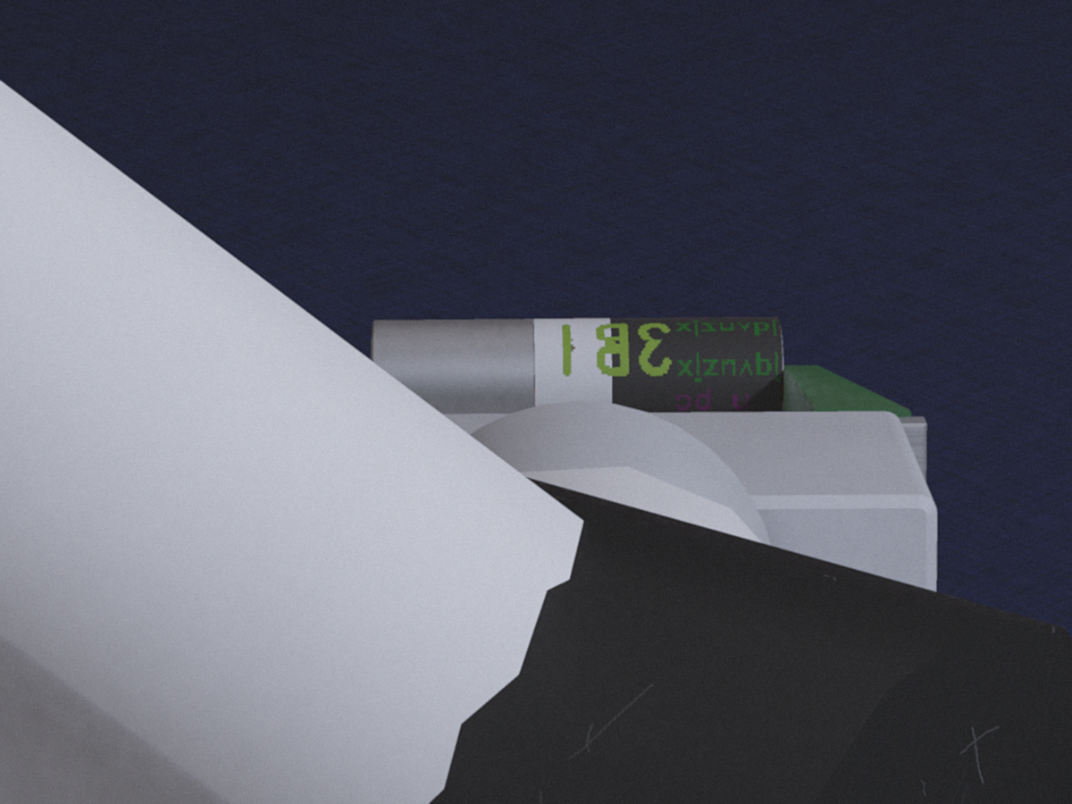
| the battery at column 587, row 363 observed depth | 0.7m |
| measured depth of point column 1063, row 109 | 3.0m |
| extra depth of point column 450, row 373 over point column 305, row 586 | 0.3m |
| viewer distance to point column 466, row 313 | 2.7m |
| point column 773, row 286 depth | 2.7m |
| distance from camera to point column 607, row 288 | 2.7m |
| distance from point column 607, row 288 to the battery at column 587, row 363 | 2.0m |
